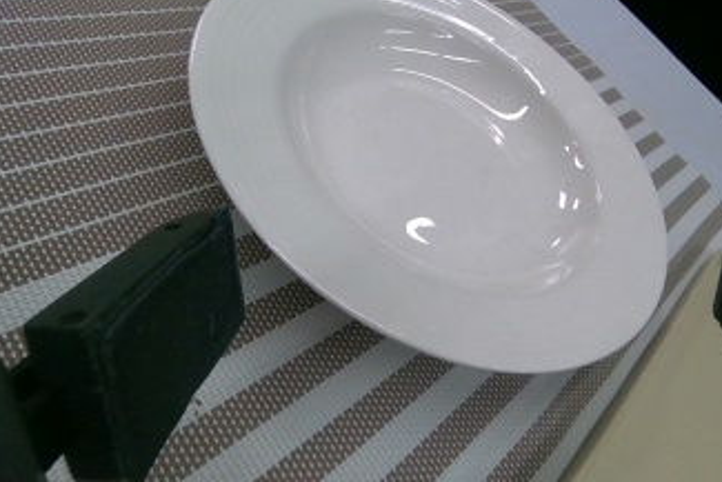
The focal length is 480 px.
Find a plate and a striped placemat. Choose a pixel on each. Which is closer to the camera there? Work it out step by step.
Plate: pixel (425, 158), depth ≈ 22.4 cm
Striped placemat: pixel (323, 403), depth ≈ 14.9 cm
Compare the depths: 14.9 < 22.4
Answer: striped placemat
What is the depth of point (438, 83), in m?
0.254
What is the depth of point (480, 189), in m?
0.230
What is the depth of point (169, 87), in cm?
18.9
